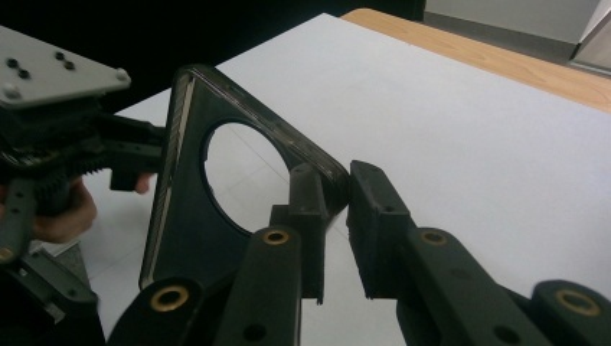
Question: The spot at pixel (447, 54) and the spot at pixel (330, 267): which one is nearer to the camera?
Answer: spot at pixel (330, 267)

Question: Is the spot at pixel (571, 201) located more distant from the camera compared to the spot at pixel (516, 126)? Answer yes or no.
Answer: no

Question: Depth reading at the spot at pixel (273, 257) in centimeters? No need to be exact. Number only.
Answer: 6

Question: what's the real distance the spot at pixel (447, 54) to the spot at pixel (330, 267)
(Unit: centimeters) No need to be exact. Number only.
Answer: 39

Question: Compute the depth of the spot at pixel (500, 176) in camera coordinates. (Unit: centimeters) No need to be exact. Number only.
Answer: 29

